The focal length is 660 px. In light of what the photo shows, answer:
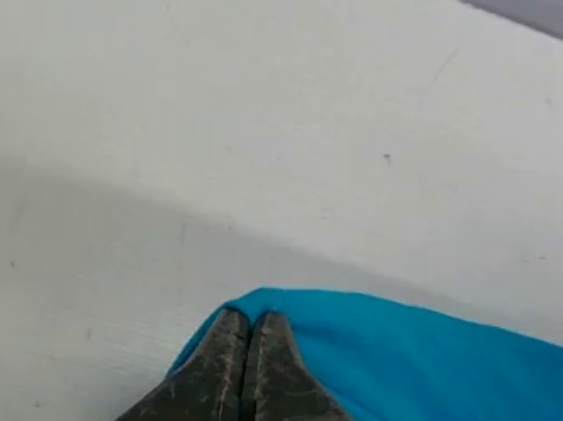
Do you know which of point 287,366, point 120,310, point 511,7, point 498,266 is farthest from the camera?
point 511,7

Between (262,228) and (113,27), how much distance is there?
0.18m

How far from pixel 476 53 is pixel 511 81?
0.04 metres

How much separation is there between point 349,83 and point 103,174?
0.21 meters

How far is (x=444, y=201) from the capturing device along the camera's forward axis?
52.4 cm

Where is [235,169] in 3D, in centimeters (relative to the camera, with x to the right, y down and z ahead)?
(-3.3, -2.9, 48.2)

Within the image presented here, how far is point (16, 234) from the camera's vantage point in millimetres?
425

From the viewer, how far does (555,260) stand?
0.54 metres

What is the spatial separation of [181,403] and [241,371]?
0.02 meters

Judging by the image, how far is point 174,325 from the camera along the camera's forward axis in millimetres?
435

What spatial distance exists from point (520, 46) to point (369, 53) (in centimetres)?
15.0

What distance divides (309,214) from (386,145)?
0.09m

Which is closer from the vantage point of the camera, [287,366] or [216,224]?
[287,366]

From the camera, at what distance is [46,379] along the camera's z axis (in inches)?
15.86

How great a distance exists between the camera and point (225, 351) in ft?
0.38

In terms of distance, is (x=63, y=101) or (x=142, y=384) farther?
(x=63, y=101)

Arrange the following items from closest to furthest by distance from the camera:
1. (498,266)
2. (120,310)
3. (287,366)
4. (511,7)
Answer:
(287,366)
(120,310)
(498,266)
(511,7)

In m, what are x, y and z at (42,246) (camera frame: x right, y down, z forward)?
(-0.155, 0.024, 0.427)

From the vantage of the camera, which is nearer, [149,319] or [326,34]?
[149,319]

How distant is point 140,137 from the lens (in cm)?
46.9

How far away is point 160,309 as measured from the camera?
17.16 inches

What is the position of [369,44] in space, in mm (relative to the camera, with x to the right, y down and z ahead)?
(72, -135, 550)

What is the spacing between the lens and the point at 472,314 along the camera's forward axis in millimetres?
499
